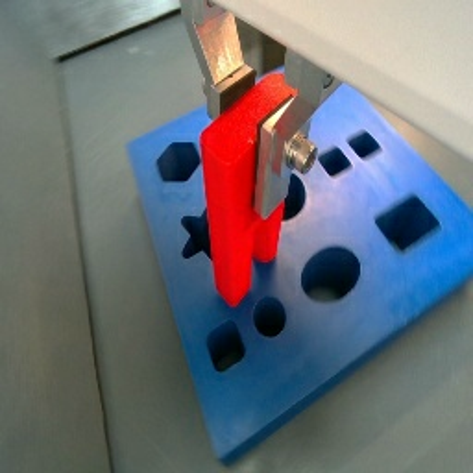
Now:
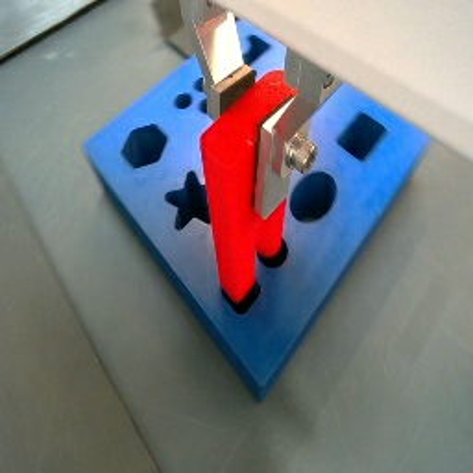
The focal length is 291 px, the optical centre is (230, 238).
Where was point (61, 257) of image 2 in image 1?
[91, 239]
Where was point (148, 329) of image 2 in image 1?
[144, 339]
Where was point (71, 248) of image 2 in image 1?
[101, 233]
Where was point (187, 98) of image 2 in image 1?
hidden
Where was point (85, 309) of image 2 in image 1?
[97, 295]
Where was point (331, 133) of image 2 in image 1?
[371, 210]
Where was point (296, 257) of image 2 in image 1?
[293, 331]
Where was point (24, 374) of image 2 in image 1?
[22, 338]
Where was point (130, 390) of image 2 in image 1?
[112, 390]
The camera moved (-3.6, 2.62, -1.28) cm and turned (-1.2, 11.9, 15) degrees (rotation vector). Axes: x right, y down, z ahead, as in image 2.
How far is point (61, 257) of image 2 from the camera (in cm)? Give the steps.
In image 1: (91, 239)
Lens distortion: small
With the camera's turn undone = (91, 239) rotated by (1.2, -11.9, -15) degrees = (13, 282)
Shift in x = 13 − 61 = -48 px
Pixels from centre = 13 − 230 = -217 px
Depth = (focal length × move right − pixels from centre × move ahead) ÷ shift = (291 × (-3.6) − (-217) × (-1.28)) ÷ (-48) = (-1047.6 − 277.76) ÷ (-48) = -1325.36 ÷ (-48) = 27.6 cm
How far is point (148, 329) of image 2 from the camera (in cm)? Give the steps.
In image 1: (144, 339)
Lens distortion: small, but non-square pixels can throw off triangulation
Estimated depth ≈ 24.4 cm
